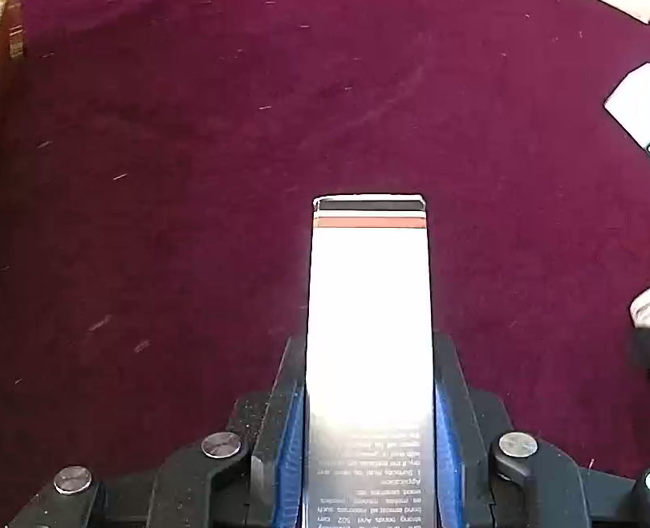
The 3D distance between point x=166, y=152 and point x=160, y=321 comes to 0.079 metres.
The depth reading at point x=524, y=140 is 0.246 metres.
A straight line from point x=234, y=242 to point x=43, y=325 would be 0.087 metres long.
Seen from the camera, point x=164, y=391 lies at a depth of 0.171 metres.
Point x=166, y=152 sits 0.214 metres from the camera.
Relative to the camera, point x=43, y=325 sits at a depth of 0.173 metres.
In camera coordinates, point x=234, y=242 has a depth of 0.199 metres.
